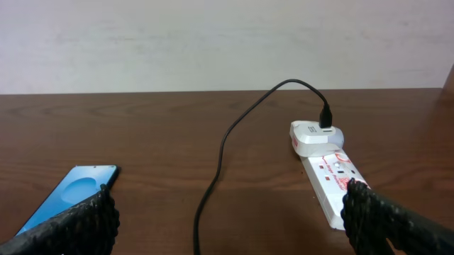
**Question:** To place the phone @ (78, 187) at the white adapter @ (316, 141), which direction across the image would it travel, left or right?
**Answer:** Right

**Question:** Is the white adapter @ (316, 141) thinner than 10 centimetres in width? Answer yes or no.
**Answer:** Yes

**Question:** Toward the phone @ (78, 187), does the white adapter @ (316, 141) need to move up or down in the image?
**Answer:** Down

